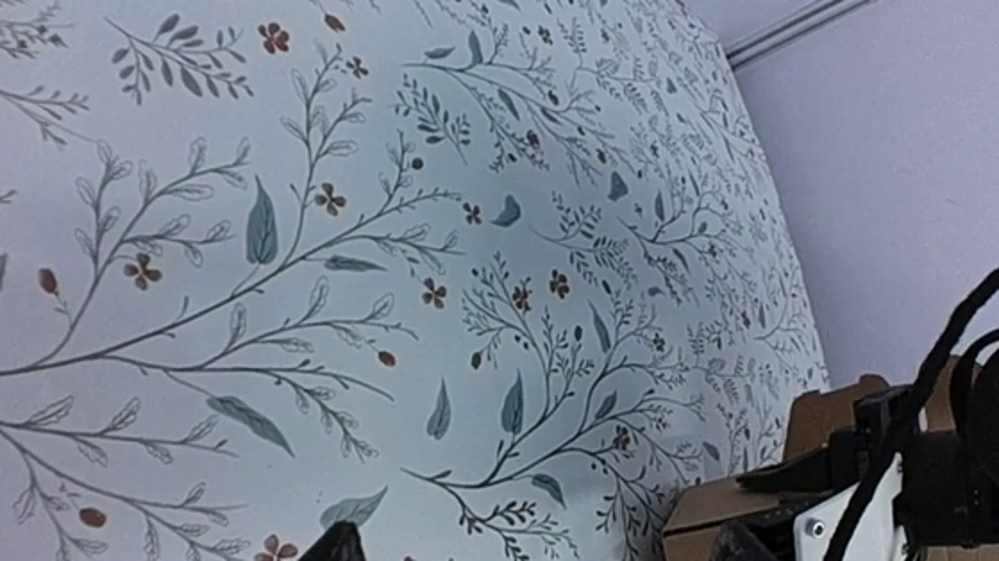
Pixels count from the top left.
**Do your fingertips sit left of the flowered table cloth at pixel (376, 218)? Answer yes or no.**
no

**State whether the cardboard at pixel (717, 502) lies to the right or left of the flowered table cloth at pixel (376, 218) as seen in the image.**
right

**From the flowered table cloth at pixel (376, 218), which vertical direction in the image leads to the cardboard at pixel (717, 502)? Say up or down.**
down

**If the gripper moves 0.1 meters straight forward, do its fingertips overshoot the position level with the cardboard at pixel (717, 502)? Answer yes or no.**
no

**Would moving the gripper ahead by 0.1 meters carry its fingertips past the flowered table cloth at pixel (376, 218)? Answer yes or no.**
no

